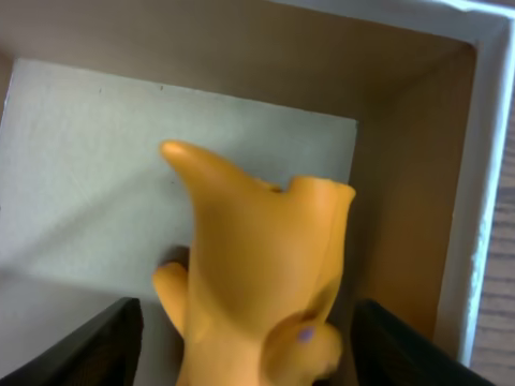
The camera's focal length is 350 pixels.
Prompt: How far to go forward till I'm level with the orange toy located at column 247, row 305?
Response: roughly 1.3 centimetres

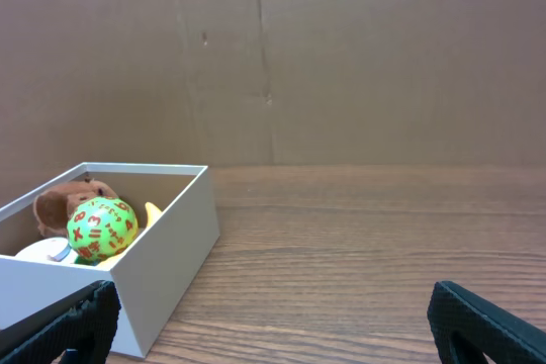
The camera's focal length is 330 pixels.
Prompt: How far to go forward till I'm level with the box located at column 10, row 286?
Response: roughly 13.8 centimetres

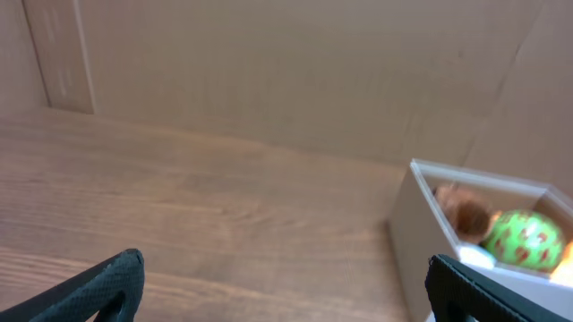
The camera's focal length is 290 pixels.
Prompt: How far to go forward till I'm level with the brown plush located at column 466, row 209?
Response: roughly 19.0 centimetres

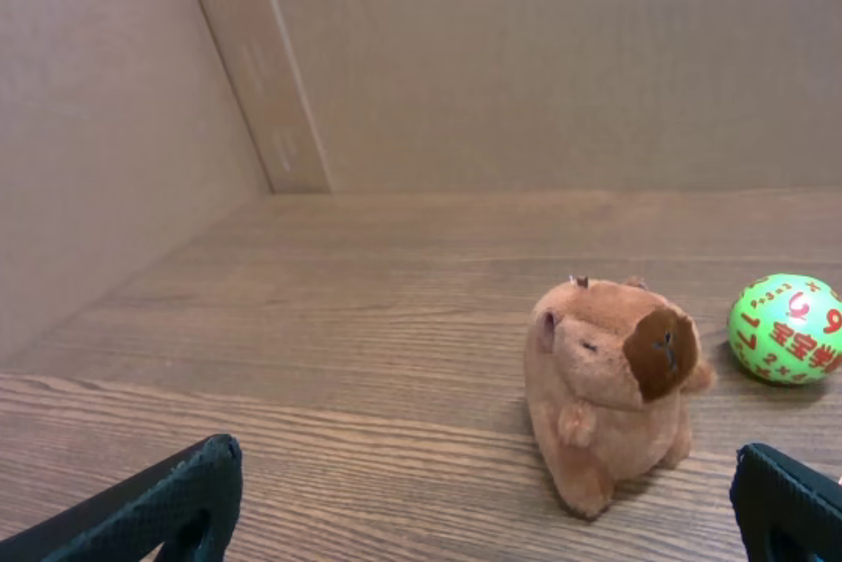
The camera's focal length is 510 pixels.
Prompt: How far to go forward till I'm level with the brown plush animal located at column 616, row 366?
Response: roughly 10.3 centimetres

